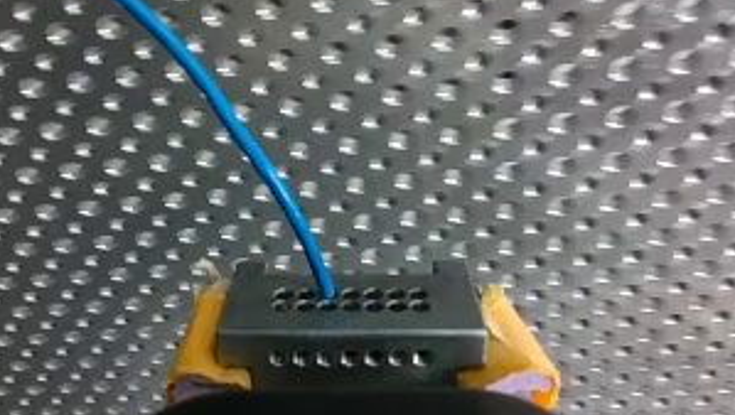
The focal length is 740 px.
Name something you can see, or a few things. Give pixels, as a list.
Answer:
- blue cable [224, 111]

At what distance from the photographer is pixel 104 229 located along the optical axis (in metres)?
0.33

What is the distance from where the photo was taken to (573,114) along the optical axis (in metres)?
0.28

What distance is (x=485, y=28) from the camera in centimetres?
26.0

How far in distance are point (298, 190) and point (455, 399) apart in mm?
230

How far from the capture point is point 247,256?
0.33 m

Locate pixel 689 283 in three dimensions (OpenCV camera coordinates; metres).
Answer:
(0.140, 0.033, 0.329)

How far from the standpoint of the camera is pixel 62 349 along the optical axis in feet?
1.27

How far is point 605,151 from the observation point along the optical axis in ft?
0.95

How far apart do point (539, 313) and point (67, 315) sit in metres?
0.23

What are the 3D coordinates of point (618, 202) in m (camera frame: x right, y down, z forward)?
(0.102, -0.002, 0.306)

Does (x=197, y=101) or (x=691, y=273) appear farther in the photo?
(x=691, y=273)

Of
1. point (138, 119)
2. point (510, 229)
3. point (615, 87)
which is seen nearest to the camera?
point (615, 87)

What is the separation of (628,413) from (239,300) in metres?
0.32

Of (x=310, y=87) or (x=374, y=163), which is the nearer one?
(x=310, y=87)

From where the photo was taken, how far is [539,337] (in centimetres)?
35.5

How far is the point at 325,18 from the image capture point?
0.26 m

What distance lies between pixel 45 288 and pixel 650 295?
0.28 meters
